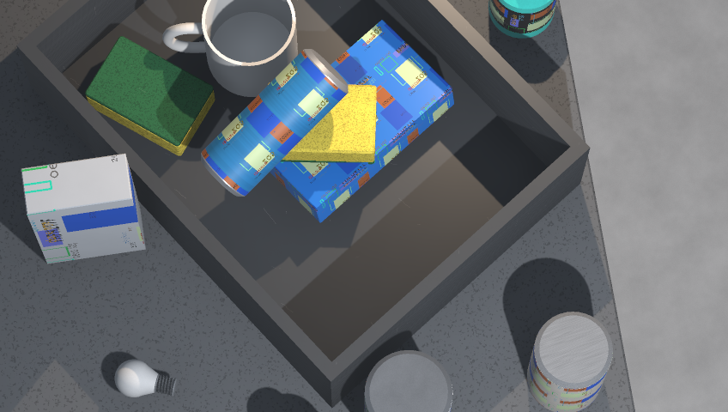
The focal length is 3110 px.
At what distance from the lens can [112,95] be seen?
274.3 centimetres

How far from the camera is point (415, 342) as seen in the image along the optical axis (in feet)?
8.960

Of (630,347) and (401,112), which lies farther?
(630,347)

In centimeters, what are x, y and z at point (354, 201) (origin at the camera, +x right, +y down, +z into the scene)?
(-0.8, -0.4, 276.0)

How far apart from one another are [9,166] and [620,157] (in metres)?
1.058

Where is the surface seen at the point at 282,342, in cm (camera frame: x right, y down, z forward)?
(-7.0, 11.7, 266.7)

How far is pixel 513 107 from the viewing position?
2712mm

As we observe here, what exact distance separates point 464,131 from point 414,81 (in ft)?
0.240

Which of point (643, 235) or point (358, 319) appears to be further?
point (643, 235)

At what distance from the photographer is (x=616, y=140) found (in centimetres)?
363.6

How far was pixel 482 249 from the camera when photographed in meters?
2.646

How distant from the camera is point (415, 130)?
274.6 cm

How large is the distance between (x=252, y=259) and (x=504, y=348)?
0.235m

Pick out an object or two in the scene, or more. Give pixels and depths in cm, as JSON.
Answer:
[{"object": "can", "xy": [274, 123], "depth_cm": 263.2}, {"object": "sponge", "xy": [150, 95], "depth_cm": 274.3}]

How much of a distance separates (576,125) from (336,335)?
0.287m

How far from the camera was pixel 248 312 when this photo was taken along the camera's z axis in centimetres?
270.7

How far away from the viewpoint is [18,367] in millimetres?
2724
